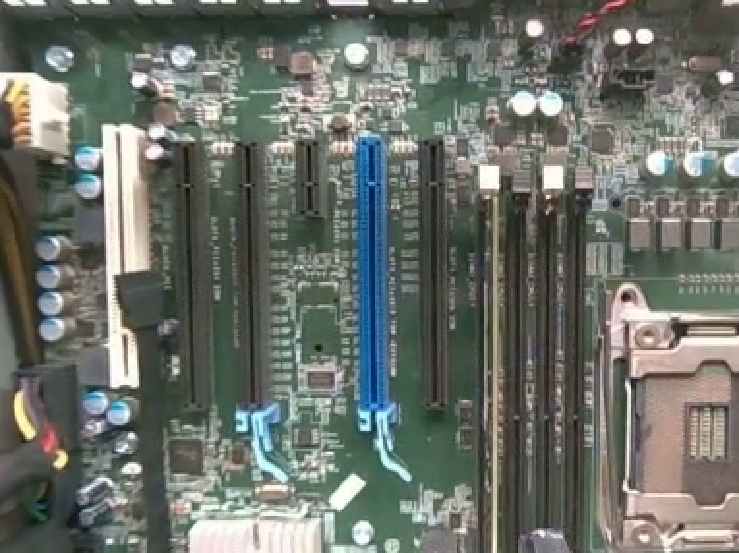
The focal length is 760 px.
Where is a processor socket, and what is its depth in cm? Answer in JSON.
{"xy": [709, 403], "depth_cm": 26.6}
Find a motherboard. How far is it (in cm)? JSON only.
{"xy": [502, 279], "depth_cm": 26.3}
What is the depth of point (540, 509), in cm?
26.7
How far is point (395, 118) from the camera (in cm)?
26.1
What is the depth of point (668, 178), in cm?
26.3
